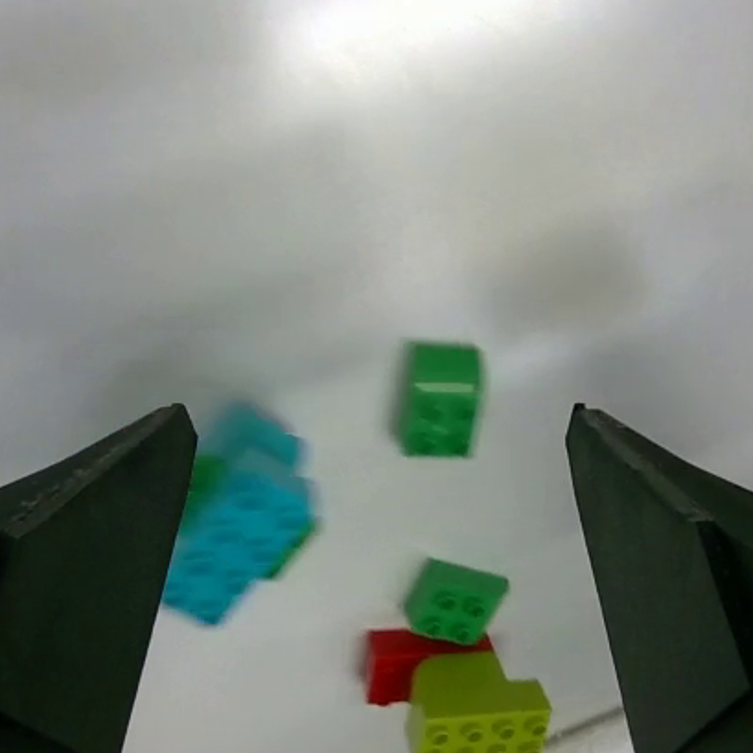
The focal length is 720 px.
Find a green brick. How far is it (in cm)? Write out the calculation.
Pixel: (470, 717)
Edges: (409, 715), (549, 704)
Apparent size = √((549 − 409)² + (715 − 704)²) = 140 px
True size ≈ 6.7 cm
Depth = focal length × true size ÷ apparent size = 720 × 6.7 ÷ 140 = 34.5 cm
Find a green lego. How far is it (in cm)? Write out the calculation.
Pixel: (450, 604)
Edges: (409, 592), (494, 614)
Apparent size = √((494 − 409)² + (614 − 592)²) = 88 px
True size ≈ 4.4 cm
Depth = focal length × true size ÷ apparent size = 720 × 4.4 ÷ 88 = 36.0 cm
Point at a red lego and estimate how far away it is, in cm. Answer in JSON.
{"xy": [396, 652], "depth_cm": 35.9}
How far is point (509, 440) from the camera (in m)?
0.349
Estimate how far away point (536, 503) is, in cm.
36.6
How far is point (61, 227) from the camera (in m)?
0.270
